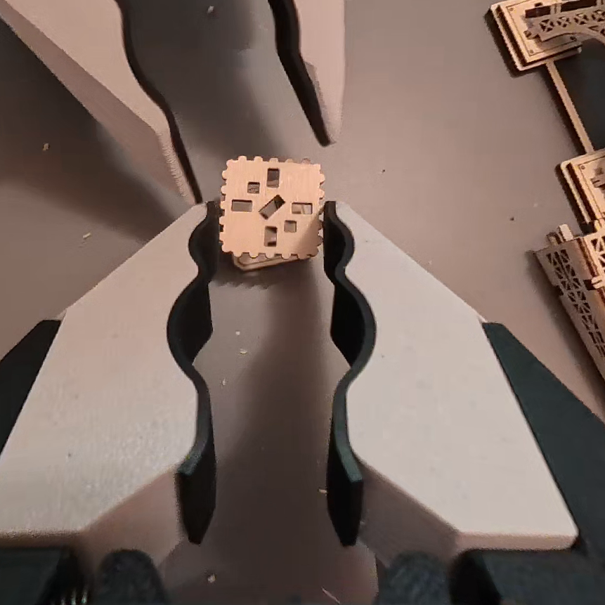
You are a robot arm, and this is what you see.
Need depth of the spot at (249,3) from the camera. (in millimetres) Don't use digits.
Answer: one hundred seventy-nine millimetres
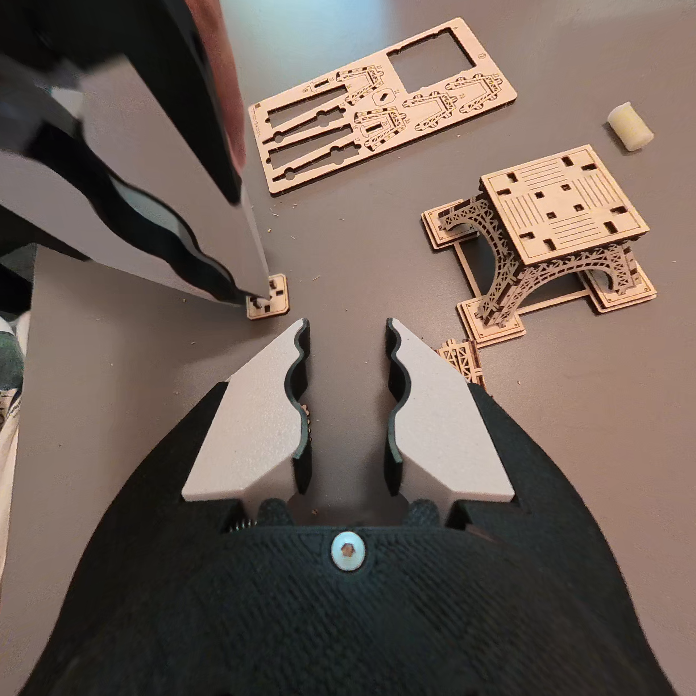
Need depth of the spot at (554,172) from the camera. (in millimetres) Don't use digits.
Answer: one hundred twenty-three millimetres
